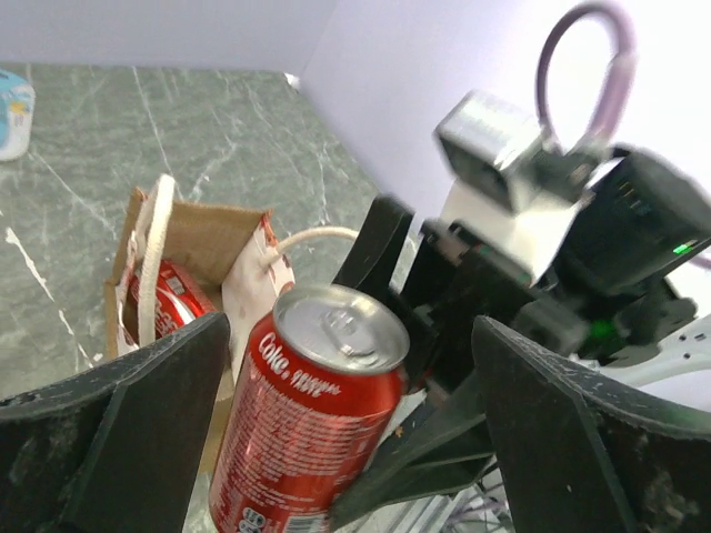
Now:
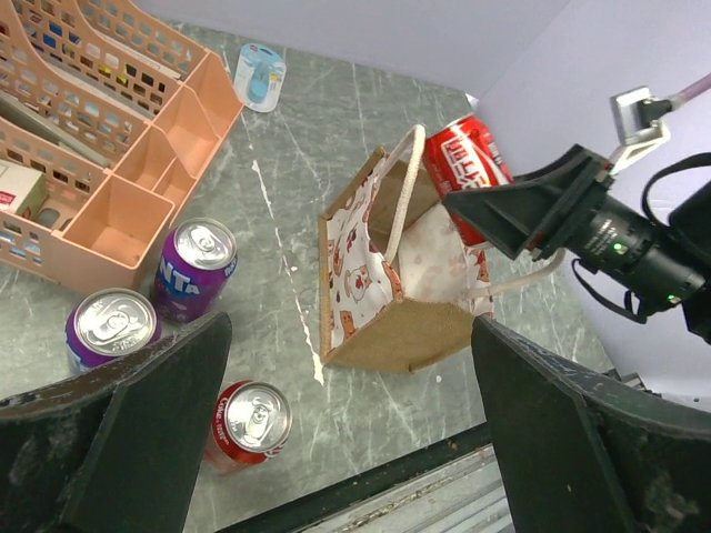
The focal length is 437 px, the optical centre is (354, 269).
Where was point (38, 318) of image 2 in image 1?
out of view
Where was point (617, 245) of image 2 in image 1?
hidden
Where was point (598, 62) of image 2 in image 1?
[404, 20]
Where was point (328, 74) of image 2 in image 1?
[100, 88]
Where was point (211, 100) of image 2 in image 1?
out of view
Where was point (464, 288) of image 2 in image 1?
hidden
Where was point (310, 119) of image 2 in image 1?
[85, 152]
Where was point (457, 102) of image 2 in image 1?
[275, 86]
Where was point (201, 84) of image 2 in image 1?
out of view
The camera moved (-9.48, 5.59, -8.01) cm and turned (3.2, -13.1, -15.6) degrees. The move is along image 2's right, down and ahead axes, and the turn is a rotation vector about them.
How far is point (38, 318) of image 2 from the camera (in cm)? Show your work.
Match in image 1: out of view, so can't triangulate
Estimated depth ≈ 39.4 cm
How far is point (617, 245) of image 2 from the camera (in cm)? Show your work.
Match in image 1: hidden, so can't triangulate
Estimated depth ≈ 34.7 cm
